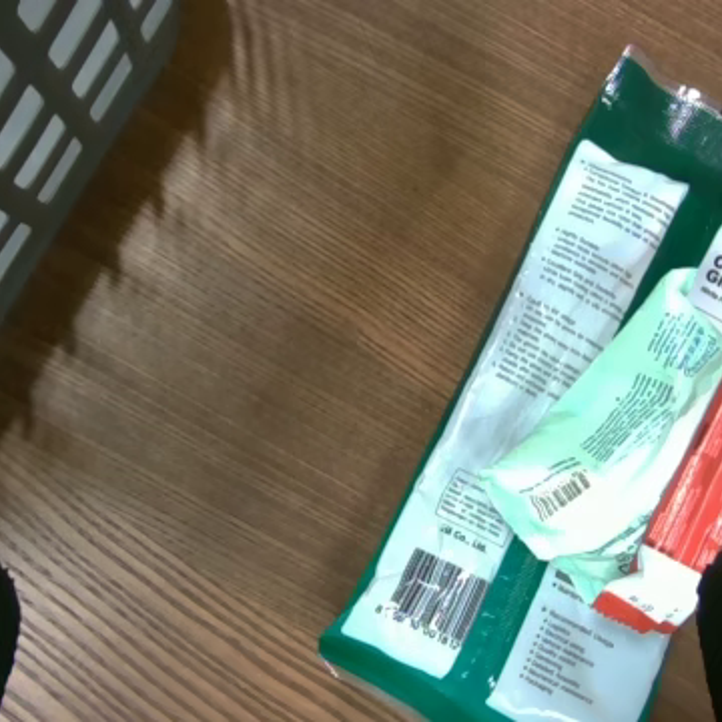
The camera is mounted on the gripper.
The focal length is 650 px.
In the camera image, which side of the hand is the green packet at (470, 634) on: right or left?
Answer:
right
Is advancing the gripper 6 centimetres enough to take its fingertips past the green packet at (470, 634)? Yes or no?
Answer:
No.
